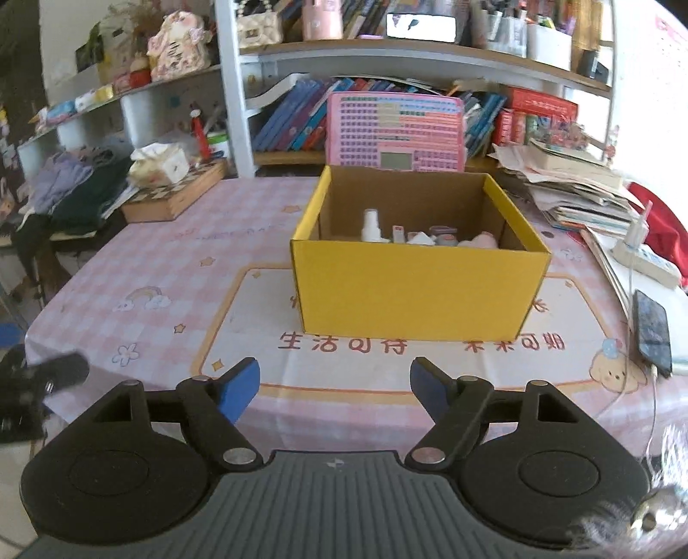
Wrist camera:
Operator: Check whether the distance from the camera to the point at (571, 190) is below 100 centimetres. Reply YES or NO.
Robot: YES.
Operator: Check whether the distance from the camera to the point at (324, 321) is below 44 centimetres. Reply YES or NO.
Robot: YES.
Operator: Check whether the distance from the camera to the point at (349, 268) is below 17 centimetres. Reply YES or NO.
Robot: NO.
Operator: Check whether the distance from the camera to the point at (475, 390) is below 5 centimetres. Reply YES or NO.
Robot: NO.
